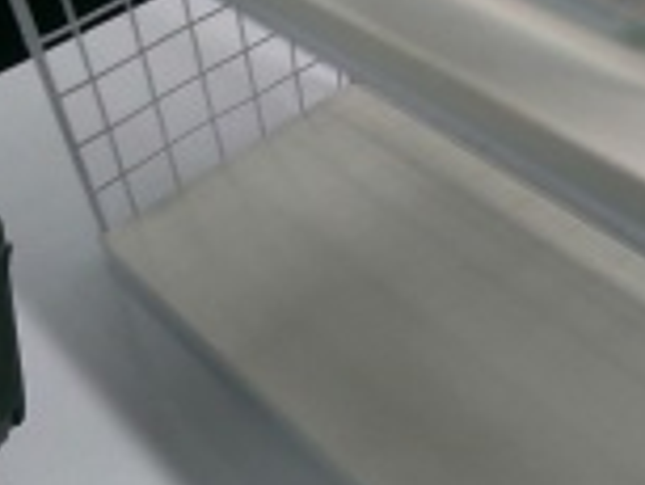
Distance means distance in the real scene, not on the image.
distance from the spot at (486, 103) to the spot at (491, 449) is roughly 19 centimetres
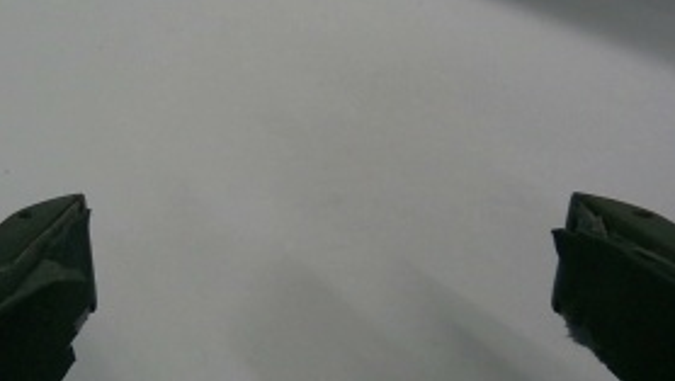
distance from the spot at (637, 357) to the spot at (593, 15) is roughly 14 centimetres
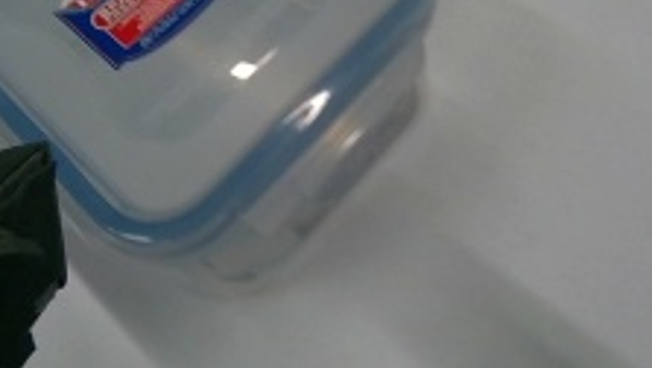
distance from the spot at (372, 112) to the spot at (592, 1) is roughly 7 centimetres
